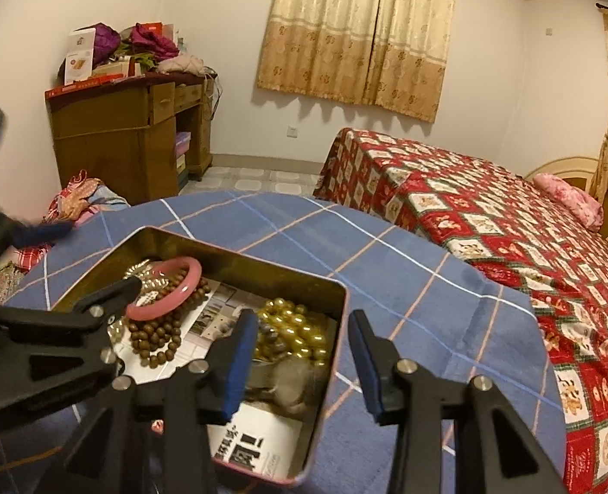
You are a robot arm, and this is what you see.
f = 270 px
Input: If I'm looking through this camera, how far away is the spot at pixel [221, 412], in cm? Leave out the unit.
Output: 6.2
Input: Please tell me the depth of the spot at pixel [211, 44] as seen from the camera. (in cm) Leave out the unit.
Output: 150.9
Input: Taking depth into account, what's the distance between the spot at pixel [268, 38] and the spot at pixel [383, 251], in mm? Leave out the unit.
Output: 1978
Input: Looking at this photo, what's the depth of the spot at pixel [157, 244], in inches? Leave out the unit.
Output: 9.1
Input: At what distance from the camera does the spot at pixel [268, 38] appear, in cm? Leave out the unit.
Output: 149.8
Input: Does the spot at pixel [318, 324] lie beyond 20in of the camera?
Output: No.
